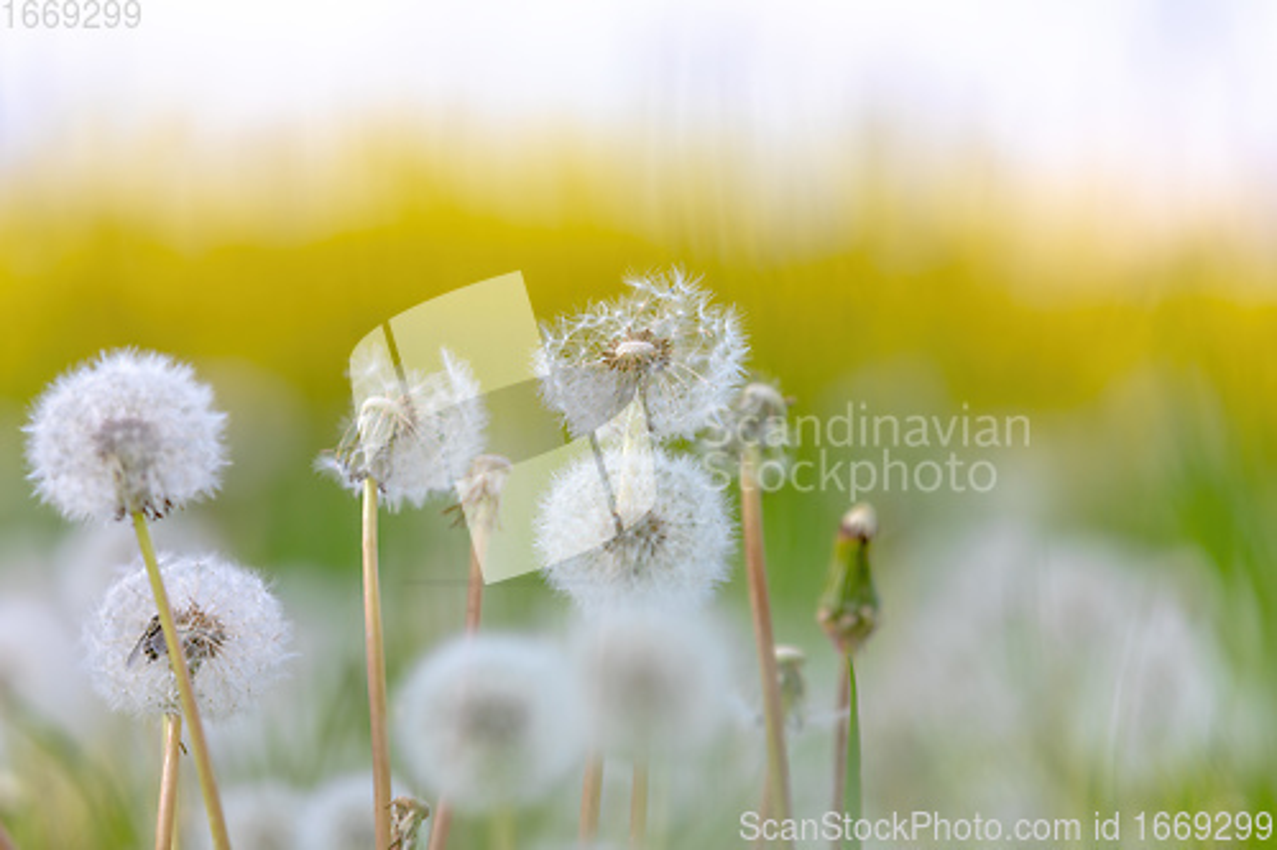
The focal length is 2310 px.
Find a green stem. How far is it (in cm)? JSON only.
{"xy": [762, 636], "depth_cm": 47.5}
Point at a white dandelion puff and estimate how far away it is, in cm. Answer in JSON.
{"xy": [644, 358], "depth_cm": 52.3}
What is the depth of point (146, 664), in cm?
50.1
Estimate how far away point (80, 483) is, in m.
0.483
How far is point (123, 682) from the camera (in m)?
0.502
